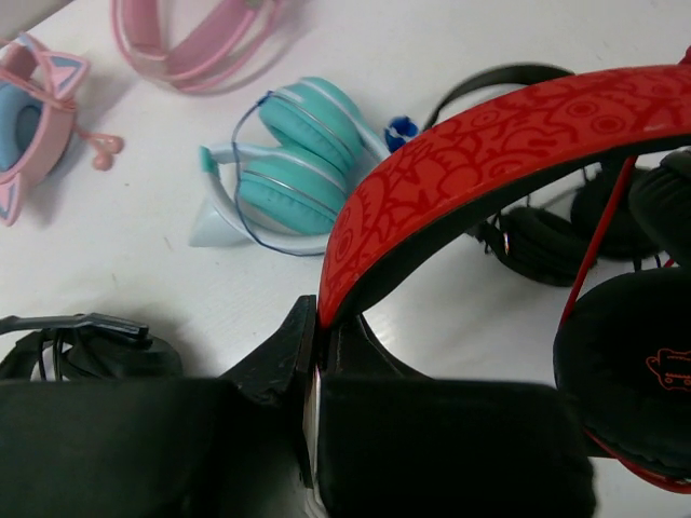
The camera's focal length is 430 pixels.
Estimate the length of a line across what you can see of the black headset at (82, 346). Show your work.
Actual size ≈ 13.6 cm
Opposite edges: (13, 349), (168, 343)
Size in the image = √((168 − 13)² + (349 − 343)²) = 155 px
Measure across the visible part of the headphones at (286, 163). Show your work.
Actual size ≈ 14.4 cm
Opposite edges: (235, 240), (337, 89)
Size in the image = √((337 − 235)² + (240 − 89)²) = 182 px
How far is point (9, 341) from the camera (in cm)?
41.5
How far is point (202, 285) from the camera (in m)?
0.387
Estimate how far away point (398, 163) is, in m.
0.109
